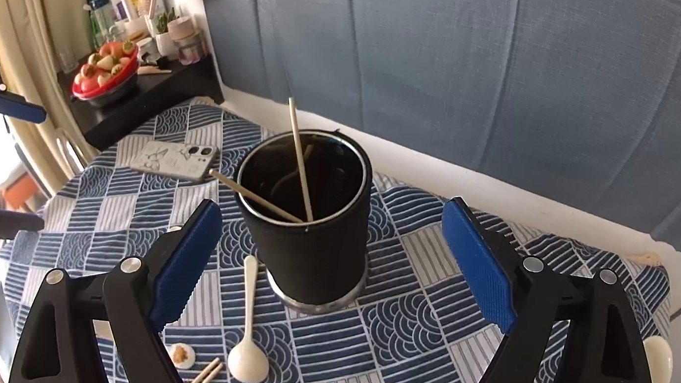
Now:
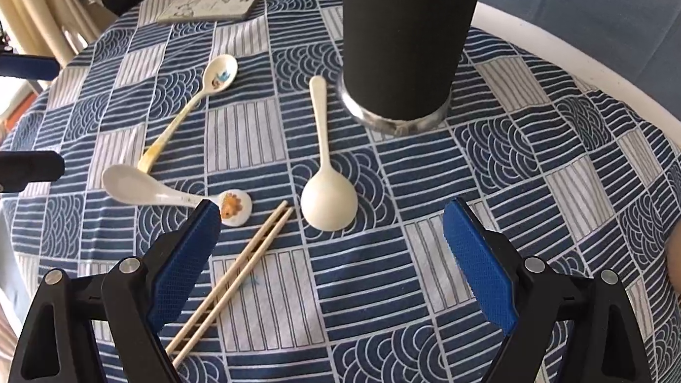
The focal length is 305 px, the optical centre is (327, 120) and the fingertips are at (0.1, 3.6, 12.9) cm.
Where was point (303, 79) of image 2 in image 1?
[241, 255]
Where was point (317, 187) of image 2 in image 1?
[238, 353]
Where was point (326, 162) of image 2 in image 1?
[249, 332]
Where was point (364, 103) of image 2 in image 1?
[282, 287]
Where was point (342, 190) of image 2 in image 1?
[258, 356]
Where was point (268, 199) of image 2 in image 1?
[206, 354]
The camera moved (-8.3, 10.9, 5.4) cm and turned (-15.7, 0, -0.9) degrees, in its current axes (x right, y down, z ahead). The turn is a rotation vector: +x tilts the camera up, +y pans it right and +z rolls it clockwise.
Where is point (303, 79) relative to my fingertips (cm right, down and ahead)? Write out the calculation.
Match in image 1: (241, 255)
Lens distortion: too large to triangulate
Depth by eye: about 31.4 cm
Right of the camera = (x - centre x) * depth / focal length = (303 - 327) * 31.4 / 305 = -2.5 cm
Down from the camera = (y - centre y) * depth / focal length = (79 - 120) * 31.4 / 305 = -4.2 cm
From the fingertips = (right, down, depth) - fingertips = (-2.5, -4.2, 31.4) - (0.1, 3.6, 12.9) = (-2.6, -7.8, 18.5) cm
Between the fingers? no
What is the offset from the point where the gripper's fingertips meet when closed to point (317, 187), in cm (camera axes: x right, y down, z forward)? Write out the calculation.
Match in image 1: (238, 353)
Lens distortion: too large to triangulate
Depth by eye: about 22.3 cm
Right of the camera = (x - centre x) * depth / focal length = (317 - 327) * 22.3 / 305 = -0.7 cm
Down from the camera = (y - centre y) * depth / focal length = (187 - 120) * 22.3 / 305 = 4.9 cm
From the fingertips = (right, down, depth) - fingertips = (-0.7, 4.9, 22.3) - (0.1, 3.6, 12.9) = (-0.8, 1.3, 9.4) cm
Between the fingers? no
